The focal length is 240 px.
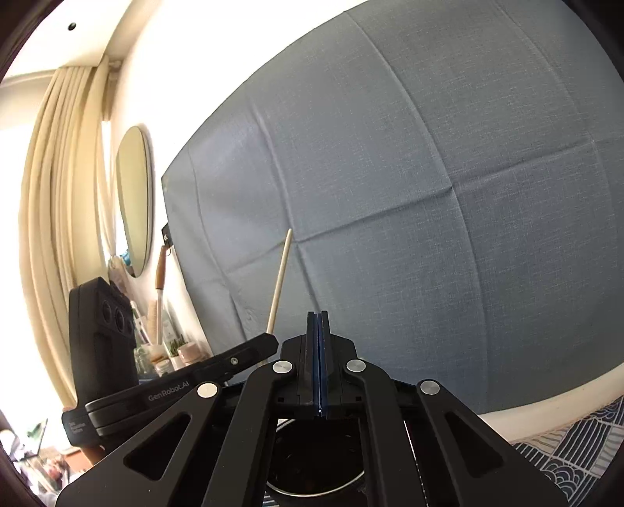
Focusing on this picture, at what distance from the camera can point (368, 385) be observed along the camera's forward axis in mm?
71

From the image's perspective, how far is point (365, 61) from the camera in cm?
21.5

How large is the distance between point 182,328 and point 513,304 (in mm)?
749

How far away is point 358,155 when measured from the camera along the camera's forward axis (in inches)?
9.97

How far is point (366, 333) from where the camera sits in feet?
0.953

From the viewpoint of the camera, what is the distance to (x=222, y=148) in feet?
1.226

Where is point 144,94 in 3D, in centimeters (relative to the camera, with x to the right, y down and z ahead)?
(-59.9, -59.5, 54.8)

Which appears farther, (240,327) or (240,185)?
(240,327)

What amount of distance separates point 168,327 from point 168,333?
0.059ft

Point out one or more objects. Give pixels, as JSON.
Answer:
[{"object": "cream curtain", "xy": [59, 195]}]

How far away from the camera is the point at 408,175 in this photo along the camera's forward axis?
0.746ft

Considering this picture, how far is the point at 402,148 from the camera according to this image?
224mm

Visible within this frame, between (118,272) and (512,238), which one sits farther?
(118,272)

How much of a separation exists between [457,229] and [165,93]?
76.6cm

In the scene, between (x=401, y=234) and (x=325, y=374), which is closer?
(x=325, y=374)

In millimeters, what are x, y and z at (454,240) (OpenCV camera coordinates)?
(147, -19, 213)

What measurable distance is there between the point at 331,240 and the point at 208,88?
1.366 ft

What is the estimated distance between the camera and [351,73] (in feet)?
0.752
